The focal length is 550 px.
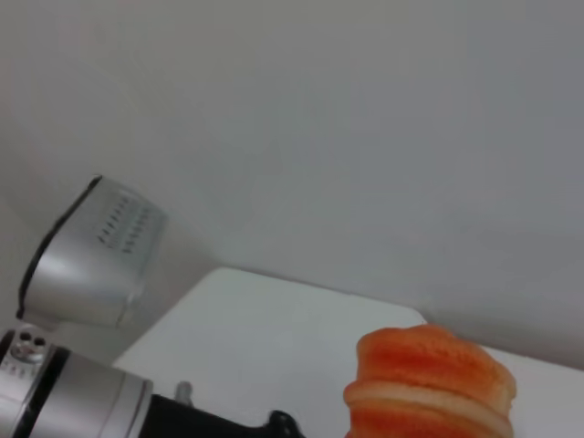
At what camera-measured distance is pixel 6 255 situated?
3.488 feet

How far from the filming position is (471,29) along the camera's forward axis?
0.327 metres

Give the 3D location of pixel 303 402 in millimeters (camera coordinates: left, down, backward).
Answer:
(-5, 170, -517)

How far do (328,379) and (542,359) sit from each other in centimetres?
19.4

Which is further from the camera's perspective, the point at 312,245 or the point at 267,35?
the point at 312,245

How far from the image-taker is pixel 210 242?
0.715 m

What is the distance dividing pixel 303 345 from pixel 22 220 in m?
0.756

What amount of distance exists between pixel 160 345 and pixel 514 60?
21.57 inches

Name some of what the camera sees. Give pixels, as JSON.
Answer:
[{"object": "bread", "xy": [430, 383]}]

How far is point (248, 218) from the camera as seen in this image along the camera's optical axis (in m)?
0.626

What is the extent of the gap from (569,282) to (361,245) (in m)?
0.187

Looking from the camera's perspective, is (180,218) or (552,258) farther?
(180,218)

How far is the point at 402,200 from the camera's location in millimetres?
461

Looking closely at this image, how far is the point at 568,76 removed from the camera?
31.2cm

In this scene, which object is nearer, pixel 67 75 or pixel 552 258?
pixel 552 258

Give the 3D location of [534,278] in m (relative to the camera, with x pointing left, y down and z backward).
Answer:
(-0.185, 0.046, -0.437)

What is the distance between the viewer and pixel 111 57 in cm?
56.5

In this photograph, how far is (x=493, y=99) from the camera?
0.351m
